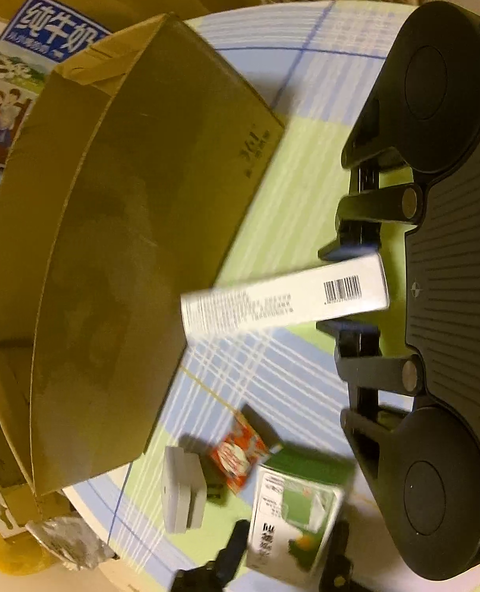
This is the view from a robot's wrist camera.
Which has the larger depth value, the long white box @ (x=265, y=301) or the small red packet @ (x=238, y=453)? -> small red packet
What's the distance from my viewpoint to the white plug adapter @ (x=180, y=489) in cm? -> 17.0
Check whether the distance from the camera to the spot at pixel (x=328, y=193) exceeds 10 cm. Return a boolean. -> True
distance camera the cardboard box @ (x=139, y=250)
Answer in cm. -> 14.6
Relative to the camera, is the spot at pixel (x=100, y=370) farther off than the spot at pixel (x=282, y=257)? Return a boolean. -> False
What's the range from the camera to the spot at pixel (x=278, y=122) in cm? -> 18.2
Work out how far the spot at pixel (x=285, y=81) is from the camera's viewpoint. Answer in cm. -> 19.3
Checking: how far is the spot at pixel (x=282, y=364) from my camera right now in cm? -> 18.9
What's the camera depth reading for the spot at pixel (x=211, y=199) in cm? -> 17.1
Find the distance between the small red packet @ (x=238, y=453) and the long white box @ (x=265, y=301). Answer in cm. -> 11.2
